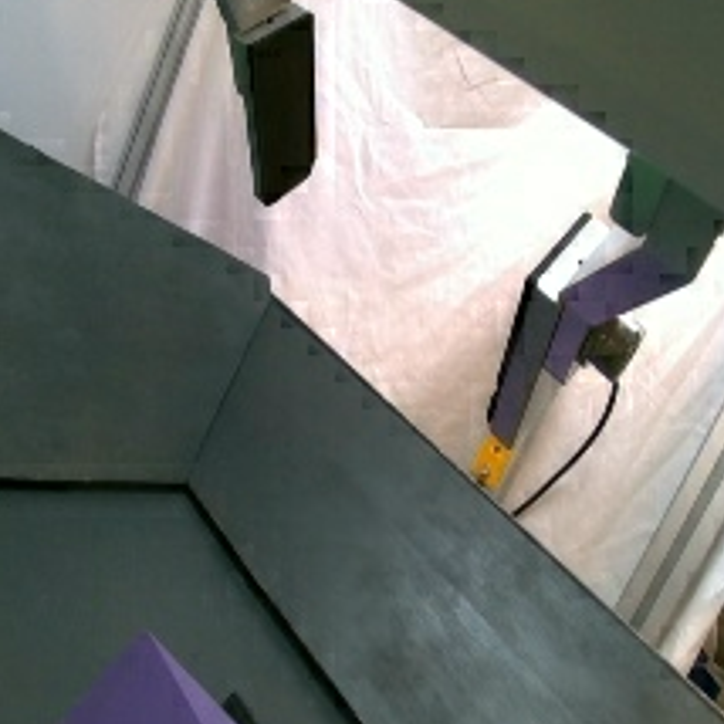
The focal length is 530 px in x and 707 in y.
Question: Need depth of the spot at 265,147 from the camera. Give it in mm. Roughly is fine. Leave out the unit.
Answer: 150

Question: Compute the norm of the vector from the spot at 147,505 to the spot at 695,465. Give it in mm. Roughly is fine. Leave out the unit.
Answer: 505

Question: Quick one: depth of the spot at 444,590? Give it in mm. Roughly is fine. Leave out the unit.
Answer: 453

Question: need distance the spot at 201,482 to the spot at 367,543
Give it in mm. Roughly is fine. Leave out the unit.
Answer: 170

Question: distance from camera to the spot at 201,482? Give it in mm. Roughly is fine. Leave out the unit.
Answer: 514

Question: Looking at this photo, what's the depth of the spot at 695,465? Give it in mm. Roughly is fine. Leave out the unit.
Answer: 495

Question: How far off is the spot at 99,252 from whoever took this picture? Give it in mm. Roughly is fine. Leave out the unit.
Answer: 468

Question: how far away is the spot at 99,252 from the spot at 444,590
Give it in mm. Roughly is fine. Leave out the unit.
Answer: 377

